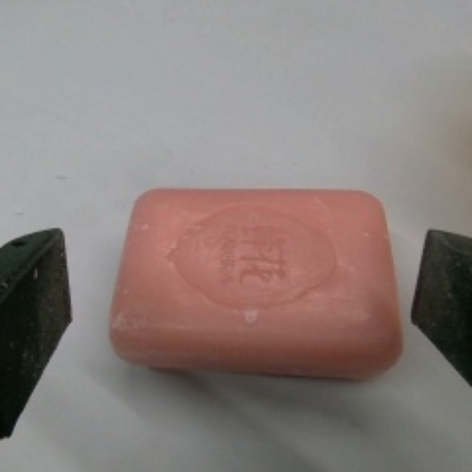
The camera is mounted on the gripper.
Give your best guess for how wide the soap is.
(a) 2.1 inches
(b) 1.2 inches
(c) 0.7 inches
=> (a) 2.1 inches
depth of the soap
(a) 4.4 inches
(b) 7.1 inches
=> (a) 4.4 inches
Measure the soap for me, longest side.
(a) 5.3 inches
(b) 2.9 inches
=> (b) 2.9 inches
